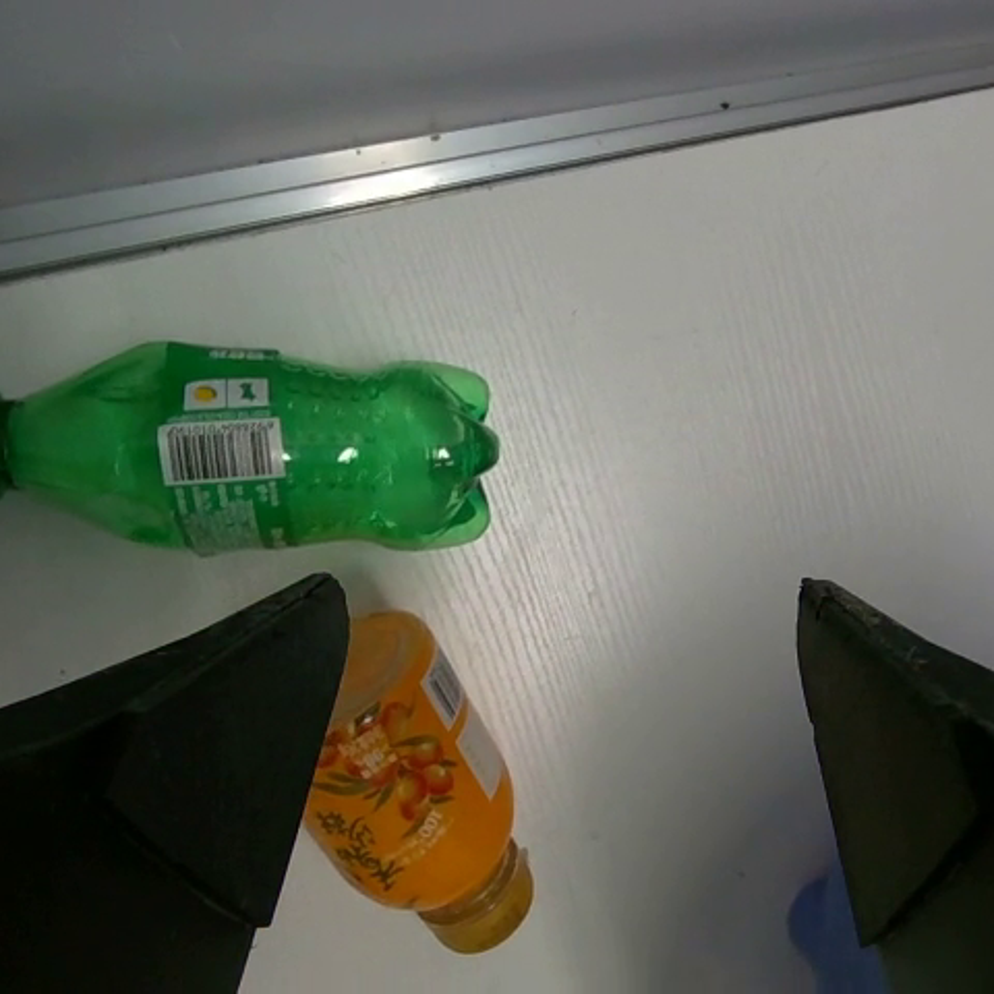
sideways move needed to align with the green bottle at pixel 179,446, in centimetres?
For the green bottle at pixel 179,446: 11 cm to the left.

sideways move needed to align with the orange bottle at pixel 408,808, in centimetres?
For the orange bottle at pixel 408,808: 5 cm to the left.

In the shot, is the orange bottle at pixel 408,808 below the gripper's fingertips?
Yes.

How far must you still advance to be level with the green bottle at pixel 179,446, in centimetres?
Roughly 7 cm.

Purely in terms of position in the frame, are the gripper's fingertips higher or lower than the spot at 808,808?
In the frame, the gripper's fingertips appear higher than the spot at 808,808.

